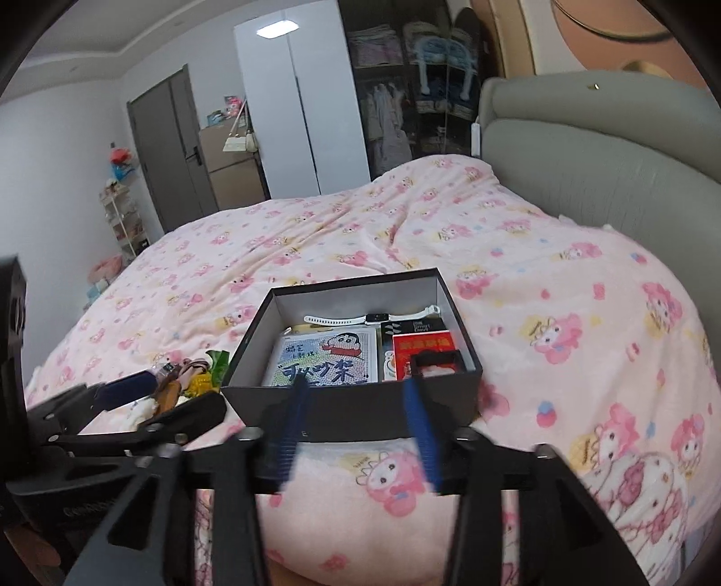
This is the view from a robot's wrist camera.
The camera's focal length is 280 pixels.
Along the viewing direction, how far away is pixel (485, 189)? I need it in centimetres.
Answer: 80.0
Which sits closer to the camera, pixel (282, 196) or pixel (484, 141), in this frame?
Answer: pixel (484, 141)
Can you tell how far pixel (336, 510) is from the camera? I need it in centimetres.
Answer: 23.2
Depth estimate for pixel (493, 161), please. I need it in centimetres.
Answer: 100.2
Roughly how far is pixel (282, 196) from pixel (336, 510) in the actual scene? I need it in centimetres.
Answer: 210.4
